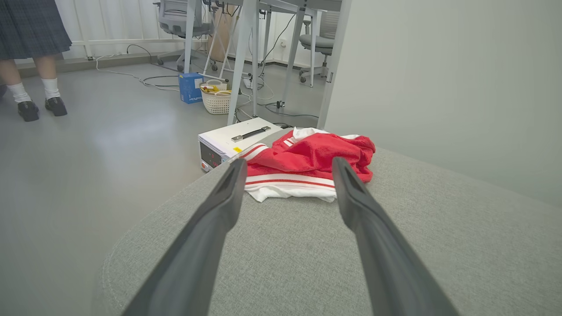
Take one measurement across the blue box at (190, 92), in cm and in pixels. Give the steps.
Actual size: about 21.8 cm
Edges: (190, 73), (190, 103)
Size in pixels = 103 - 73 = 30 px
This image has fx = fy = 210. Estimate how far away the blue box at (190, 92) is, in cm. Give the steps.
Distance from the camera = focal length * actual size / size in pixels = 210 * 21.8 / 30 = 152.6 cm
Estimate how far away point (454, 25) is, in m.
0.504
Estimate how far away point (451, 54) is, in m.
0.531
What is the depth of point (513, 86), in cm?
48.6
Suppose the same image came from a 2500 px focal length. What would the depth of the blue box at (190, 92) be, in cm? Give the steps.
Distance from the camera = focal length * actual size / size in pixels = 2500 * 21.8 / 30 = 1816.7 cm
